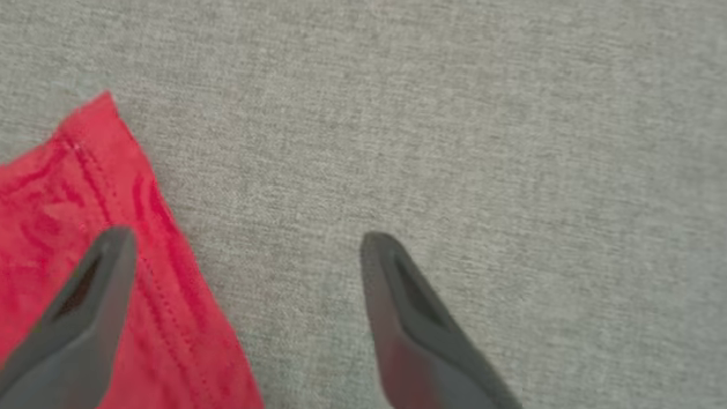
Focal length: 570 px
Operator: Which of pixel column 235, row 10 and pixel column 78, row 363 is at the greater distance from the camera?
Robot: For pixel column 235, row 10 versus pixel column 78, row 363, the deeper object is pixel column 235, row 10.
Operator: Which of pixel column 665, row 173 and pixel column 264, row 328 is at the greater distance from the camera?
Robot: For pixel column 665, row 173 versus pixel column 264, row 328, the deeper object is pixel column 665, row 173.
Operator: distance camera pixel column 422, row 144
Round it.
Robot: The camera sees pixel column 422, row 144 at a depth of 7 inches.
Operator: Estimate the distance from the camera to pixel column 680, row 295. Round it.
Robot: The z-distance from the camera to pixel column 680, row 295 is 7 inches.
Operator: How far does the camera sit from pixel column 399, row 46? Round it.
Robot: The range from the camera to pixel column 399, row 46 is 7 inches.
